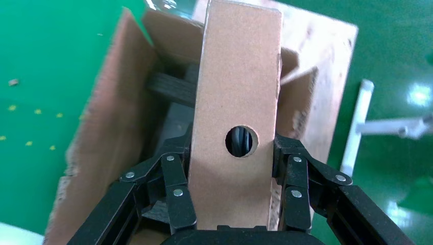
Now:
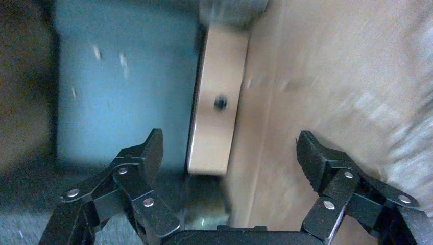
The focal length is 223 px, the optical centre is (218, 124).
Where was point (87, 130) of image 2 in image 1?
hidden
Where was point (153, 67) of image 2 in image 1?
hidden
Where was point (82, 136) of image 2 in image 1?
hidden
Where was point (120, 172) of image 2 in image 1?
on the gripper
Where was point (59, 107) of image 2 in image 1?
[157, 147]
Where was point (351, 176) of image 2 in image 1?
on the gripper
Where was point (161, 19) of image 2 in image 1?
hidden
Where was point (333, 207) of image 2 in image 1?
on the gripper
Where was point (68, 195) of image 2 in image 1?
on the gripper
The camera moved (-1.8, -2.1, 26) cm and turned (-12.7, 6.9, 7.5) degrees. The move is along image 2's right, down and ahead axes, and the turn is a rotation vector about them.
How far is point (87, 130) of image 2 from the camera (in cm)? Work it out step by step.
In image 1: hidden, so can't triangulate
Depth: about 28.5 cm
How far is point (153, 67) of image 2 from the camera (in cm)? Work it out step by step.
In image 1: hidden, so can't triangulate
Depth: about 27.8 cm
